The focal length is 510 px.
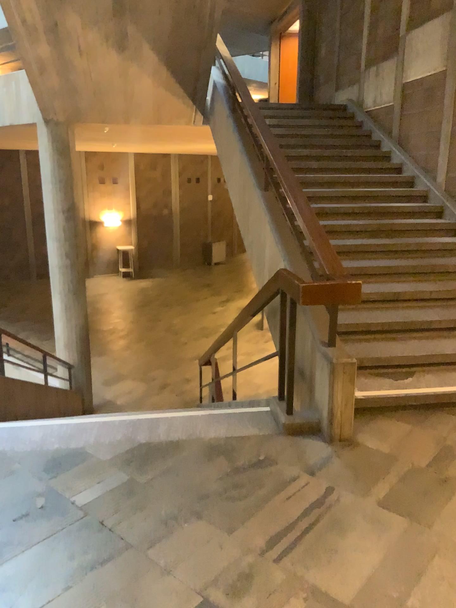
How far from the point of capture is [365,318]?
383 cm

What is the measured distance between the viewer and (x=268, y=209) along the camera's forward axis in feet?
13.9

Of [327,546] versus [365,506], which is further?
[365,506]

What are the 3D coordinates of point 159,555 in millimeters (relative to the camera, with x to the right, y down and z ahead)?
(-271, 1032, 2029)

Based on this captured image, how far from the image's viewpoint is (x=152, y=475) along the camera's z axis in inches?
101

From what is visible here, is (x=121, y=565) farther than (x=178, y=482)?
No

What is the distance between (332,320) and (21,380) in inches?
116

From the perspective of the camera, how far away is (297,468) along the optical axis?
2.63 m

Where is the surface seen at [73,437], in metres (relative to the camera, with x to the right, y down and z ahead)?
(-0.88, 0.80, 2.92)

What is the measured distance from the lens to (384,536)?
214 cm

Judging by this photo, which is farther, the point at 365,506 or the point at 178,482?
the point at 178,482

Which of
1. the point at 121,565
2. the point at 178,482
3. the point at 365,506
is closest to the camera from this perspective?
the point at 121,565

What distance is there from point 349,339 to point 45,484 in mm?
2284

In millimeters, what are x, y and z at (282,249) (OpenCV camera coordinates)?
(433, -373, 3957)

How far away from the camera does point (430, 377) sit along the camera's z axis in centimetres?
341

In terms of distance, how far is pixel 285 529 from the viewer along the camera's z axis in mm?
2182

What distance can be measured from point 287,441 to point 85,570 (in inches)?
50.7

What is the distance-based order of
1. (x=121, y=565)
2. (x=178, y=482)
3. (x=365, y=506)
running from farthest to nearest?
(x=178, y=482)
(x=365, y=506)
(x=121, y=565)

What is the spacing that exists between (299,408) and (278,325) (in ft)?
2.58

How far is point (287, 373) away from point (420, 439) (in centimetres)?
86

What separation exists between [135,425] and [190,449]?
0.42 metres

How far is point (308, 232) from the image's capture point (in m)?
3.29

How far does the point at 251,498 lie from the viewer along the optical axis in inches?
94.1
